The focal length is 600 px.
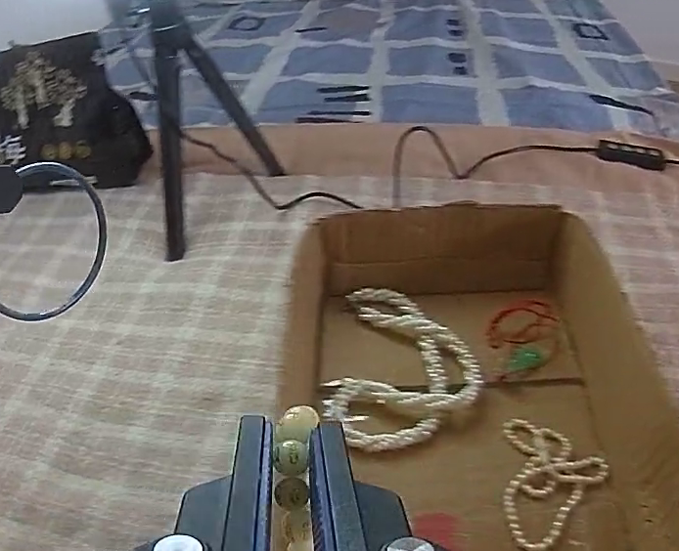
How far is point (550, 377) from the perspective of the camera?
1.069 feet

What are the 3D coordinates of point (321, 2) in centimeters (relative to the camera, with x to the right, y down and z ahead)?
(-2.5, -50.7, 103.9)

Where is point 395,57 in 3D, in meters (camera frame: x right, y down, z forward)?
(0.082, -0.301, 0.796)

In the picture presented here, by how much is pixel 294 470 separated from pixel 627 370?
22.3cm

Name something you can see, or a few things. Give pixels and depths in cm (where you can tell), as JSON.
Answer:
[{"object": "thin dark ring-shaped bangle", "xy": [38, 243]}, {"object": "green pendant", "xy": [523, 359], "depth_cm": 33.1}, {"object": "long twisted white pearl necklace", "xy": [468, 379]}, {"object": "smaller white bead string", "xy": [550, 483]}]

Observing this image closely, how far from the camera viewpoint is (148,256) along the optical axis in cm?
44.7

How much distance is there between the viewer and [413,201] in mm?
477

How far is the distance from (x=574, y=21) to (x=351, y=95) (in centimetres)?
51.4

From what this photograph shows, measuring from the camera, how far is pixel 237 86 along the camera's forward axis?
736 millimetres

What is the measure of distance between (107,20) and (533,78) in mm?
894

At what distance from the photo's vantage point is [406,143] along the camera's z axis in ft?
1.814

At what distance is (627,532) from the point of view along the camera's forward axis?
0.246 m

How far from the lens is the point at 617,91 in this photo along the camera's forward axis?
689mm

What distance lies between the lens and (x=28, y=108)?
498 mm

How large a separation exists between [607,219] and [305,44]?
0.574 meters

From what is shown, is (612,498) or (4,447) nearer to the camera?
(612,498)

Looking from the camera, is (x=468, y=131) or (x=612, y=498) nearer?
(x=612, y=498)
